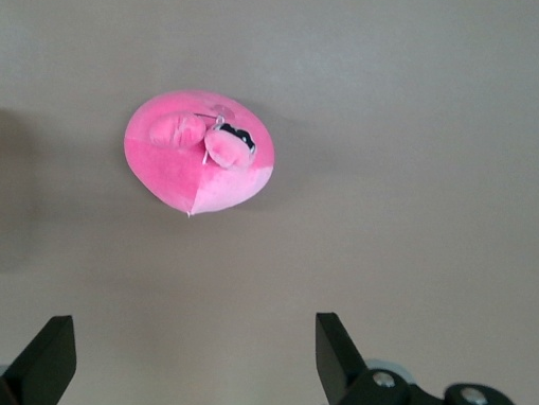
<question>Tell me the up/down offset of the toy at 197,148 relative to the end effector's line of sight in the wrist image.</question>
<answer>5.2 cm up</answer>
<question>tcp to the toy at 197,148 along the approach axis, how far</question>
<answer>29.0 cm</answer>
